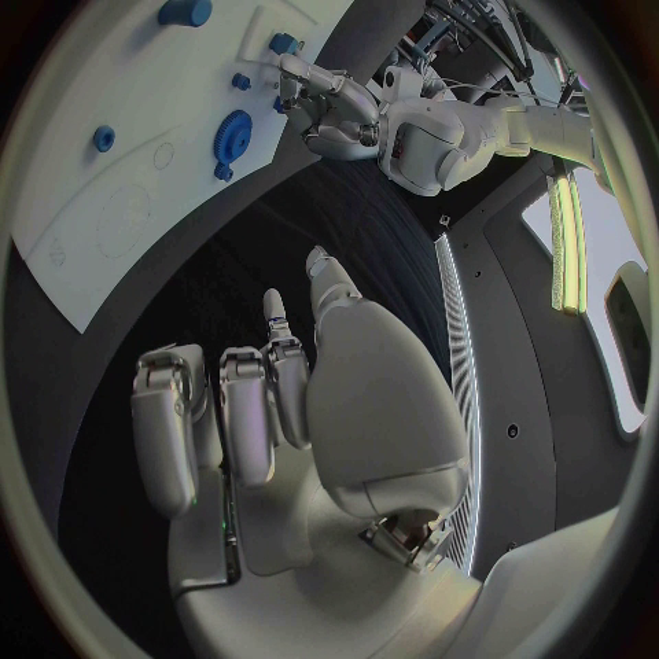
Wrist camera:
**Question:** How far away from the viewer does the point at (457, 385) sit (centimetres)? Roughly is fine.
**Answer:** 132 centimetres

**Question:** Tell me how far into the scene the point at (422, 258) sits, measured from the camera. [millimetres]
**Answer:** 1859 millimetres

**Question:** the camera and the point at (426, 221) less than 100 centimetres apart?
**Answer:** No

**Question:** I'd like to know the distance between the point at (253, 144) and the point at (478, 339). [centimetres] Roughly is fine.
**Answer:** 194 centimetres

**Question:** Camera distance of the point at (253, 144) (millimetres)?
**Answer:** 232 millimetres

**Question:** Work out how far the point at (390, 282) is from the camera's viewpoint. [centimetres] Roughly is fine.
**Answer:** 117 centimetres

